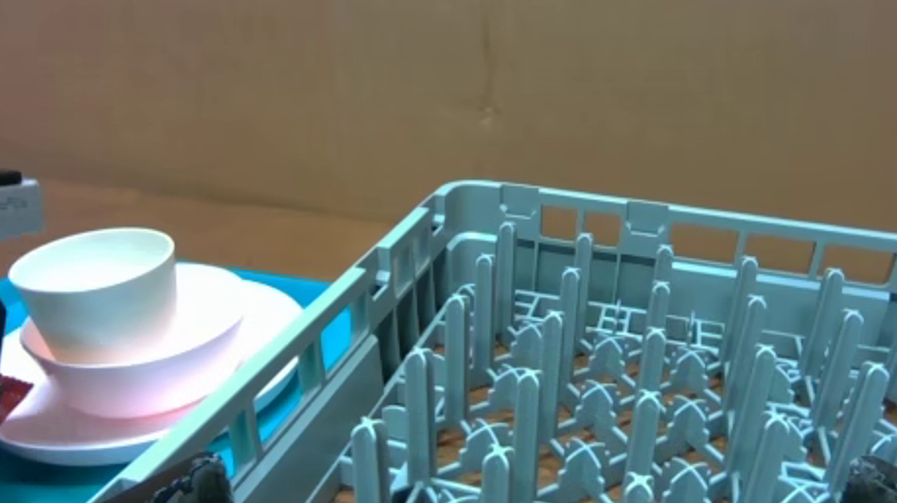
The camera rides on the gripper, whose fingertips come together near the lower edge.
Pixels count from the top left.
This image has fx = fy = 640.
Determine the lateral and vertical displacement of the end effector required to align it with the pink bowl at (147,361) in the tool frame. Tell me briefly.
Move the gripper 20.4 cm left and 11.7 cm down.
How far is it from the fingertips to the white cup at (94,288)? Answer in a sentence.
Measured from the fingertips, the white cup at (94,288) is 31.3 cm away.
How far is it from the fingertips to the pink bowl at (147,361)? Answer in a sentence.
Measured from the fingertips, the pink bowl at (147,361) is 31.2 cm away.
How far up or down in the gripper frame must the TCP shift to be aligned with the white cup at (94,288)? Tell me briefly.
Shift 7.5 cm down.
